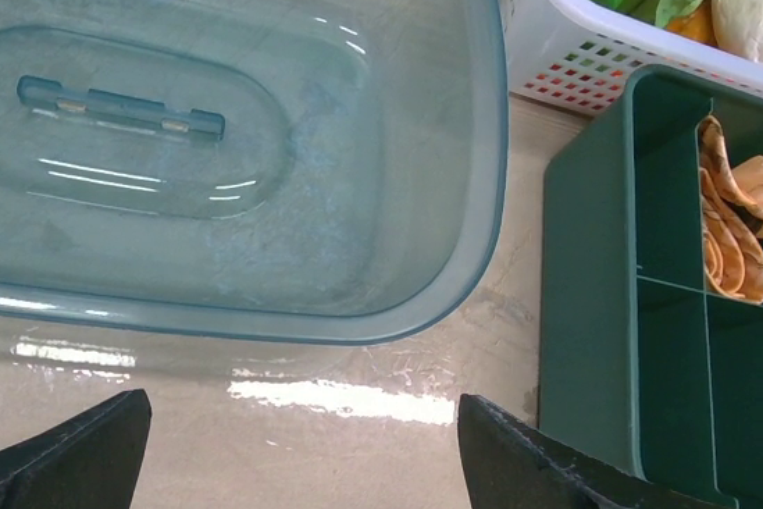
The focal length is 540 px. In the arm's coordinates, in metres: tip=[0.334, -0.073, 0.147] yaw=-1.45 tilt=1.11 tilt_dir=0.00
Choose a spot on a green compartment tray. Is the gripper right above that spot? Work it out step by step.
Green compartment tray: at (653, 362)
Where the gripper would land: (250, 431)
Gap right in the image ≈ 0.224 m
Gap up in the image ≈ 0.038 m
Image right, in the arm's axes = (cos(yaw), sin(yaw)) = (cos(-1.45), sin(-1.45)) = (0.121, -0.993)
Image up, in the arm's axes = (-sin(yaw), cos(yaw)) = (0.993, 0.121)
Move = gap right · image right + gap up · image up = 0.224 · (0.121, -0.993) + 0.038 · (0.993, 0.121) = (0.065, -0.218) m
New position = tip + move = (0.334, -0.073) + (0.065, -0.218) = (0.399, -0.291) m
Distance to move = √(0.065² + (-0.218)²) = 0.227 m
Lined up (within 0.02 m)? 0.227 ≥ 0.02, so no
